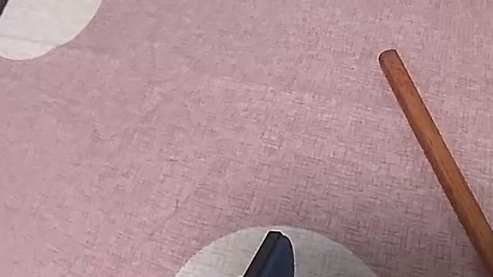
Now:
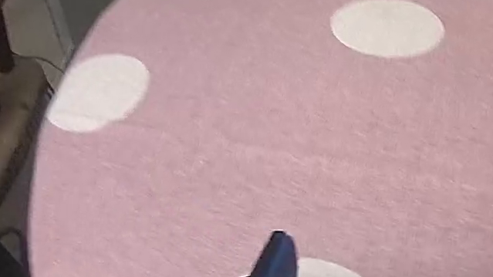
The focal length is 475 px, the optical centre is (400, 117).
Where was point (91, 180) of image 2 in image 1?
[30, 120]
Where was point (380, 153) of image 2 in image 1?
[376, 90]
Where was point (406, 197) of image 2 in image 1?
[407, 148]
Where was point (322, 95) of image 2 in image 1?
[307, 15]
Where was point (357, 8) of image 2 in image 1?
out of view
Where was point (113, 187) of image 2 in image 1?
[54, 129]
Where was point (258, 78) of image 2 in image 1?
out of view
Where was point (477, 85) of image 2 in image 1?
[492, 14]
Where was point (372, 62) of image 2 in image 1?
out of view
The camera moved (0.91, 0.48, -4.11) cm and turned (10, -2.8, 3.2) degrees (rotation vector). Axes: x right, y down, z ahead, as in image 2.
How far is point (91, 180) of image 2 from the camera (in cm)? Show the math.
In image 1: (30, 120)
Lens distortion: too large to triangulate
Depth ~ 19.1 cm
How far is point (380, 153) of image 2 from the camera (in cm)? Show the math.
In image 1: (376, 90)
Lens distortion: small
Without the rotation = (376, 90) rotated by (-10, 2.8, -3.2) degrees = (400, 174)
Shift in y = 174 - 153 = 21 px
Pixels from centre = 174 - 117 = 57 px
Depth = (focal length * move down - pixels from centre * move ahead) / shift = (475 * 0.48 - 57 * (-4.11)) / 21 = (228 - (-234.27)) / 21 = 462.27 / 21 = 22.0 cm
